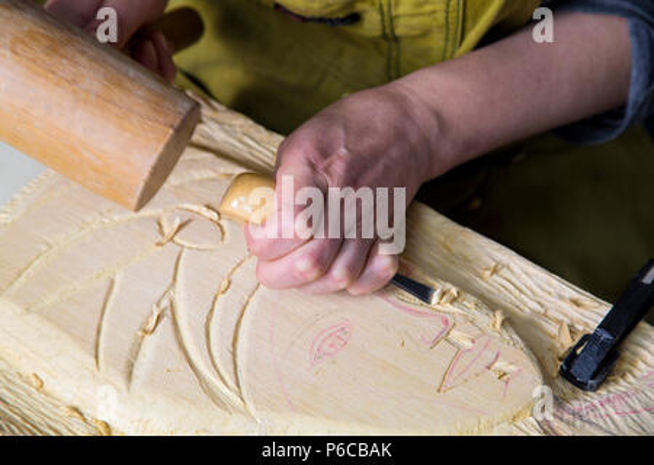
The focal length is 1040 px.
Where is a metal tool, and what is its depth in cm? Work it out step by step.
Location: (414, 288)
Opposite edges: (393, 276), (432, 298)
Apparent size = √((432 - 393)² + (298 - 276)²) = 45 px
Actual size ≈ 2.6 cm
Distance from the camera = focal length · actual size / apparent size = 1040 · 2.6 / 45 = 60.1 cm
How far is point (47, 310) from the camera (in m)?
0.583
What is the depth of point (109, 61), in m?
0.534
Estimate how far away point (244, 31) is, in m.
0.799
